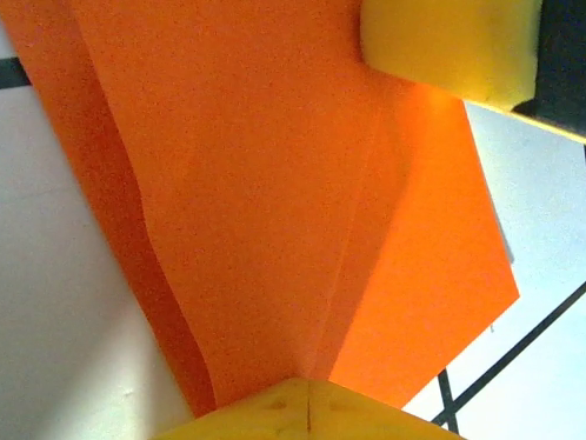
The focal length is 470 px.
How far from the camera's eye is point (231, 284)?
0.09m

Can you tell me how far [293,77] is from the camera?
0.305 ft

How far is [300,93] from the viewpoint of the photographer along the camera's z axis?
9.4cm

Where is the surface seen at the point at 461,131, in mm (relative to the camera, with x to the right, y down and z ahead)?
(45, -24, 125)

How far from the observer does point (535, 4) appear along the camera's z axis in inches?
2.86

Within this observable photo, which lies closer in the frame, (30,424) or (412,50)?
(30,424)

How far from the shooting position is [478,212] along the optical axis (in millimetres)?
128

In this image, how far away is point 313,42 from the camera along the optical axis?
96 mm

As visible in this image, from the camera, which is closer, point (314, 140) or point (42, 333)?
point (42, 333)

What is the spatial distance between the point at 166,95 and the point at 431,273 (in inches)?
3.01

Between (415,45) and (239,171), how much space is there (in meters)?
0.04

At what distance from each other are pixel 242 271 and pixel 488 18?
0.198 ft

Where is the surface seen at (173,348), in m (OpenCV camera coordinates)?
(-0.020, 0.022, 0.079)

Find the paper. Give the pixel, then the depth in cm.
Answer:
[274,162], 9.1 cm

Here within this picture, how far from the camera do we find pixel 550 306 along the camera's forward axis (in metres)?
0.15

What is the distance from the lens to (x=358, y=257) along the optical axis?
0.341 feet

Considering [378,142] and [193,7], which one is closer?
[193,7]

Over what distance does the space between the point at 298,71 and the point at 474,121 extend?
0.06m
